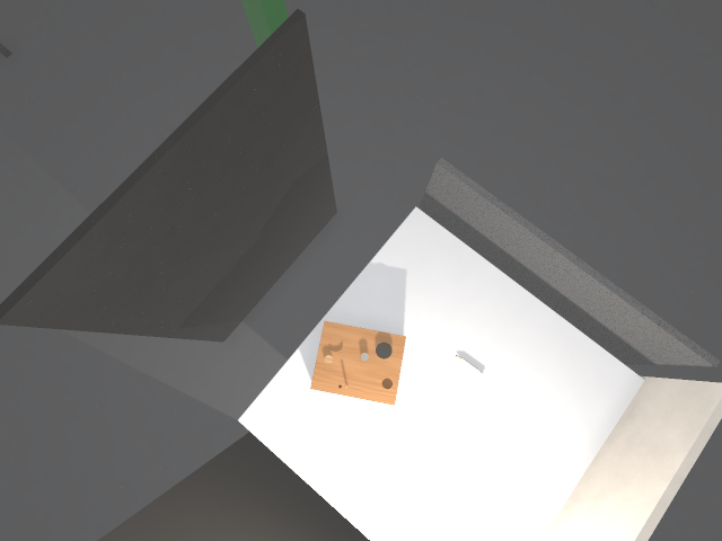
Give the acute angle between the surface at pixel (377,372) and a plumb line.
~90°
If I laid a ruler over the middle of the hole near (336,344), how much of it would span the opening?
~3.6cm
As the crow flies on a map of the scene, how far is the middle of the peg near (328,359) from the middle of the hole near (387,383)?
~15.9cm
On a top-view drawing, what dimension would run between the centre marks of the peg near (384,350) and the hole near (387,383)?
~8.2cm
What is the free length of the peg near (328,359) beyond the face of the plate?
~0.9cm
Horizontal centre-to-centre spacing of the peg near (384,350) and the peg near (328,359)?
~14.1cm
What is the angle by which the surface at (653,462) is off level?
~90°
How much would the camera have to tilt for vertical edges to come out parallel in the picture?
~78°
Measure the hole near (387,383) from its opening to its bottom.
~1.2cm
